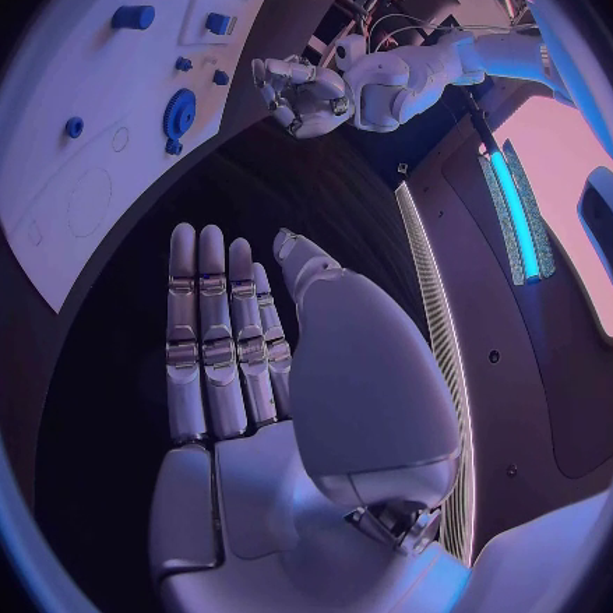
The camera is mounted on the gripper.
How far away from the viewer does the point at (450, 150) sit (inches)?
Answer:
69.9 in
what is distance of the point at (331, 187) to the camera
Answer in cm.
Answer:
122.4 cm
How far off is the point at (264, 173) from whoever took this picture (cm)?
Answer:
83.0 cm
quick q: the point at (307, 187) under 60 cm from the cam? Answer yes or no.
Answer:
No
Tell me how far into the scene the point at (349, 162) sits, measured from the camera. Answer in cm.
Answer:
184.3 cm
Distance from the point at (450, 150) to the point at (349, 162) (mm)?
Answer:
1531 mm
